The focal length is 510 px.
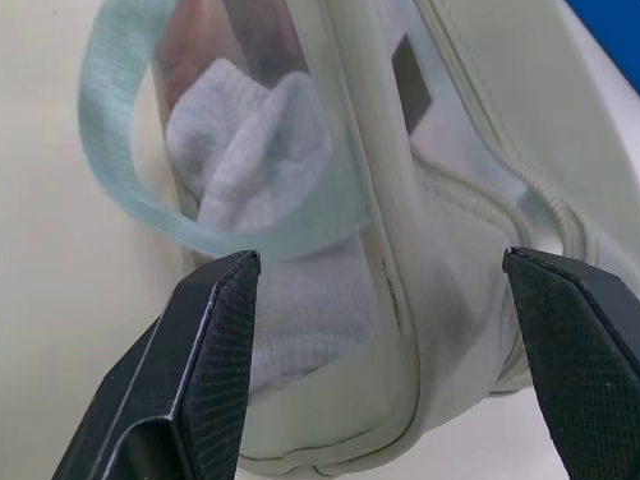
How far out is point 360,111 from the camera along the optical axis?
0.099 m

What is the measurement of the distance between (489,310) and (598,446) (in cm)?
4.0

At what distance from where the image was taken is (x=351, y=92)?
100mm

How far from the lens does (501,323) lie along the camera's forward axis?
10.8cm

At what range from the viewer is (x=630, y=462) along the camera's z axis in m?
0.060

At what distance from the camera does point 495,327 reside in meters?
0.107

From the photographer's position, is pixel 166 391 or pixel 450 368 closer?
pixel 166 391

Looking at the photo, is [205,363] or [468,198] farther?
[468,198]

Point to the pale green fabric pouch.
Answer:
[492,180]

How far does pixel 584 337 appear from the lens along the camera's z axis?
0.230ft

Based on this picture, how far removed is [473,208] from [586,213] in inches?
1.27

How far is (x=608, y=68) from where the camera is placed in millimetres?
448

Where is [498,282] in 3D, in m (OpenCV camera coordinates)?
(0.039, 0.009, 0.108)

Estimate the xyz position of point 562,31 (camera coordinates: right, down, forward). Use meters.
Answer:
(0.068, -0.059, 0.139)

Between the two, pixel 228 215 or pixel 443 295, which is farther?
pixel 228 215

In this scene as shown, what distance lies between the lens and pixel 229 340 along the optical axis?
0.076m

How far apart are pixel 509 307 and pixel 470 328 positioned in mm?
14
